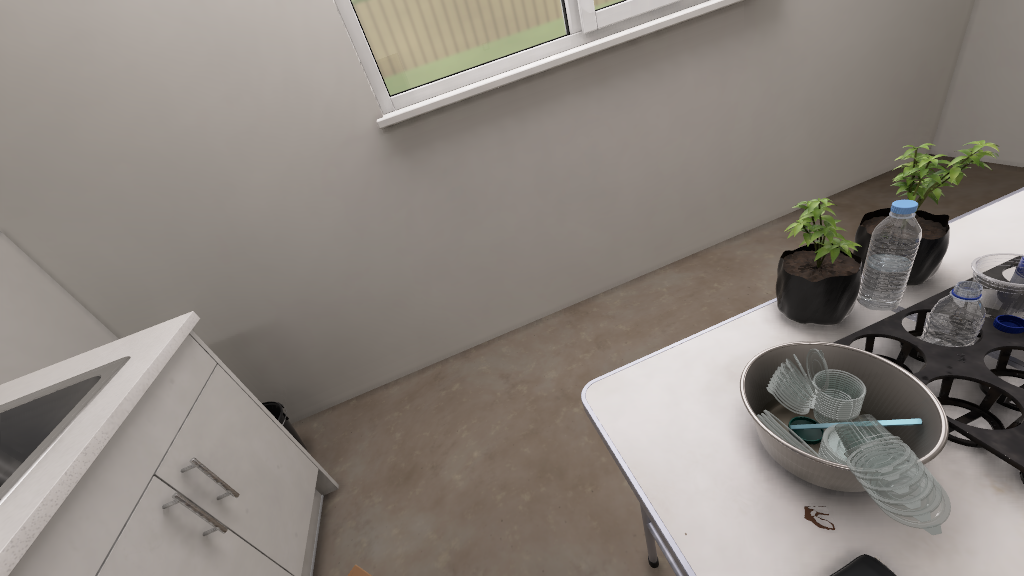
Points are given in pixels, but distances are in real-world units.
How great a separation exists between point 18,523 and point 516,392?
1.396 m

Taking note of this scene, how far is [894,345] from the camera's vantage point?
0.667 metres

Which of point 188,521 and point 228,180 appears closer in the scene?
point 188,521

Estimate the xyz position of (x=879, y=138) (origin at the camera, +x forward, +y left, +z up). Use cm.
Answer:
(223.0, -209.9, 85.4)

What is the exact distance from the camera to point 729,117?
1.898 meters

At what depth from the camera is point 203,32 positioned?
1.234 m

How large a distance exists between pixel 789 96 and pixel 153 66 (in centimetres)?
262.0

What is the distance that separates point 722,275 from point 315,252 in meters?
1.949

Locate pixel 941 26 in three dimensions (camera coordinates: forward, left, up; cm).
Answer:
(199.9, -219.8, 133.8)

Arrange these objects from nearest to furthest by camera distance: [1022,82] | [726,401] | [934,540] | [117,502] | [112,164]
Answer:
[934,540] → [726,401] → [117,502] → [112,164] → [1022,82]

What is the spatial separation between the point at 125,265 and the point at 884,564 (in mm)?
2172

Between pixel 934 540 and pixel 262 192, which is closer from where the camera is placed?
pixel 934 540

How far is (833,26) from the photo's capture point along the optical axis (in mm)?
1831

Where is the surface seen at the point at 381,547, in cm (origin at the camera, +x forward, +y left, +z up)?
(134.8, 45.1, -89.6)

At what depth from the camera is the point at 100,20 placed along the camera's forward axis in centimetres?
115.9

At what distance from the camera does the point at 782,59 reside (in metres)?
1.835

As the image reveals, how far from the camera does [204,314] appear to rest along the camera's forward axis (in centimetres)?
163.2

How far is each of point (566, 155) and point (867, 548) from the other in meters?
1.586

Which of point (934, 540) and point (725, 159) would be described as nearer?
point (934, 540)

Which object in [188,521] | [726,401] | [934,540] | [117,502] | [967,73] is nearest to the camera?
[934,540]

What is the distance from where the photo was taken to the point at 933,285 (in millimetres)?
745

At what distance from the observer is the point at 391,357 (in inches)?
78.24

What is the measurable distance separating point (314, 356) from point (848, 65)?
299.3 cm
